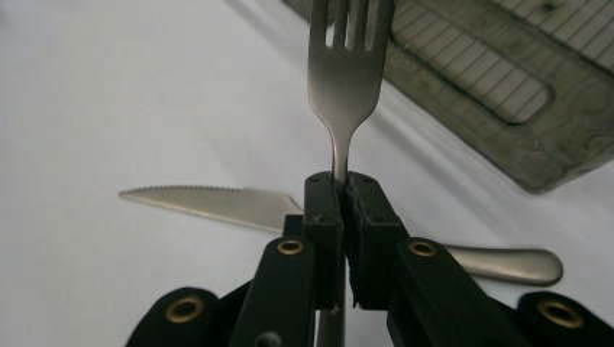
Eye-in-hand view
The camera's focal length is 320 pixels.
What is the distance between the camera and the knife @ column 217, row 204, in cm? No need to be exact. It's roughly 17 cm from the lens.
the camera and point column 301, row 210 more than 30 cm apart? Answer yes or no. No
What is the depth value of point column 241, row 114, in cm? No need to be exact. Around 20 cm.
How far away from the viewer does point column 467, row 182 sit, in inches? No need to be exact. That's 7 in.
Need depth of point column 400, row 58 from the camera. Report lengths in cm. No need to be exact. Estimated at 18 cm.
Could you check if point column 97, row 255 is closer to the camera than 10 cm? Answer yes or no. No
